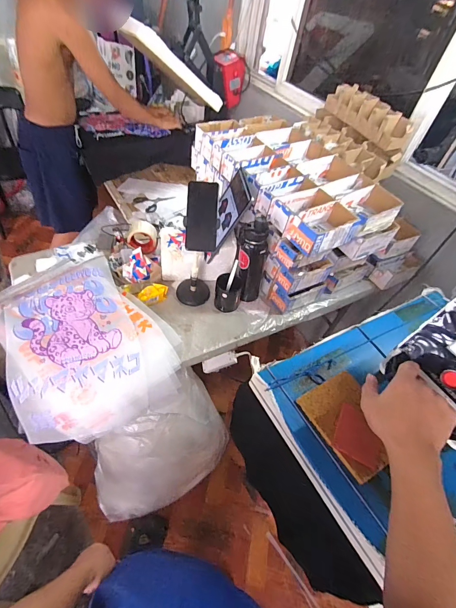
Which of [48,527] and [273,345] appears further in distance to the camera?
[273,345]

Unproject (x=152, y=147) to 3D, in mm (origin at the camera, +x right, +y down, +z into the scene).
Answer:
(-402, -818, 1661)

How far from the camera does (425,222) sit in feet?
3.80

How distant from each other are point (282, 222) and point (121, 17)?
3.697ft

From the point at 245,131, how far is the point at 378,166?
46.3 cm

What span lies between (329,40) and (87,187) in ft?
4.96

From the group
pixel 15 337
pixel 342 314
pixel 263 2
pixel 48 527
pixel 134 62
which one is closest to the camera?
pixel 15 337

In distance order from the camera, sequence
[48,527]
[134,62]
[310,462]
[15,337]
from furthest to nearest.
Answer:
[134,62], [48,527], [15,337], [310,462]

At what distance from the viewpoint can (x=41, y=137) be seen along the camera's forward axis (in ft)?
4.47

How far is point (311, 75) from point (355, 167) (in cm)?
105.0

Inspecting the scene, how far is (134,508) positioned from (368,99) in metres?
1.75

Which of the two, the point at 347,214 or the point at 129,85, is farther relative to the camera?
the point at 129,85

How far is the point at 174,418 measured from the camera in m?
0.99

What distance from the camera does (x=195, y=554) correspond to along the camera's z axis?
116.4 centimetres

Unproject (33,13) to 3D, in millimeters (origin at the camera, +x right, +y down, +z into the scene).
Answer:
(-676, -1000, 1086)

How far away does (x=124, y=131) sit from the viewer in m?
1.58

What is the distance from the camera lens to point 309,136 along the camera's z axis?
1202 millimetres

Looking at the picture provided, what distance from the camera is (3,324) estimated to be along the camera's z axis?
0.74 m

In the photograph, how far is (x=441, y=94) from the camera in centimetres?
107.3

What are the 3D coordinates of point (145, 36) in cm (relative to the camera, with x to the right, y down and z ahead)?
(-32.9, -104.5, 126.3)

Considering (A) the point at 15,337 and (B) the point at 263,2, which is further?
(B) the point at 263,2

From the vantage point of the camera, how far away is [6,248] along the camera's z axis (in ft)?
7.57

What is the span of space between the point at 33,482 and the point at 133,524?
57.4 cm
